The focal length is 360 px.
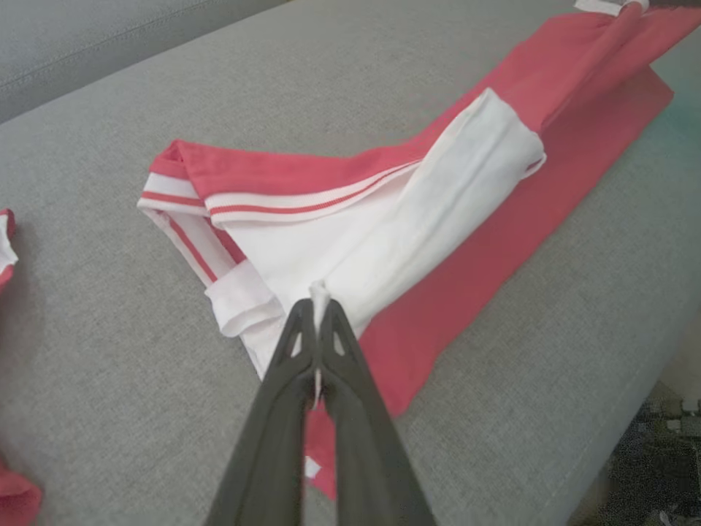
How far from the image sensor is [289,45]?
336 millimetres

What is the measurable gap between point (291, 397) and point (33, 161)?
300 mm

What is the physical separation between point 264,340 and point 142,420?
6.9 cm

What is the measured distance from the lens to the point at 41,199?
217 mm

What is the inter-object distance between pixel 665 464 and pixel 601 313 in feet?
1.13

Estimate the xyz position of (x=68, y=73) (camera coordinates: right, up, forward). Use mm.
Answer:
(-344, 234, 401)

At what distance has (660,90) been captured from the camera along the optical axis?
0.33 metres

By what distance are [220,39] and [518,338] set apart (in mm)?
379

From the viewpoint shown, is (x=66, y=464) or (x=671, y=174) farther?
(x=671, y=174)

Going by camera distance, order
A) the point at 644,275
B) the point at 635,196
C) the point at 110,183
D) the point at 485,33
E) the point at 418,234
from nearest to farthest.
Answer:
the point at 418,234 → the point at 110,183 → the point at 644,275 → the point at 635,196 → the point at 485,33

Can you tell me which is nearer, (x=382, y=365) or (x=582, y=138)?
(x=382, y=365)

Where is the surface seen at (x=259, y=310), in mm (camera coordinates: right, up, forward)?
(-45, -24, 172)

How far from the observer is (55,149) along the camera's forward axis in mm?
247

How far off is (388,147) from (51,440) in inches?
9.66

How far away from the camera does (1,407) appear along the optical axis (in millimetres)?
149

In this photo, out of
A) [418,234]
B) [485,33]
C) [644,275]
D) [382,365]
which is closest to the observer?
[418,234]

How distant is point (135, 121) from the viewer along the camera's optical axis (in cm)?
26.5

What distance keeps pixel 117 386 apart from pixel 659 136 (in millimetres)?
446

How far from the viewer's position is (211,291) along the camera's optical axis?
178 mm

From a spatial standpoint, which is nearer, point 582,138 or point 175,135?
point 175,135

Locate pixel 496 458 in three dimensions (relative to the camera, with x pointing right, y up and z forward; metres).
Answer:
(0.073, -0.098, 0.180)

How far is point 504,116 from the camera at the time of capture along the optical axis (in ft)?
0.47

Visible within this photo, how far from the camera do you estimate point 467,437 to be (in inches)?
7.10
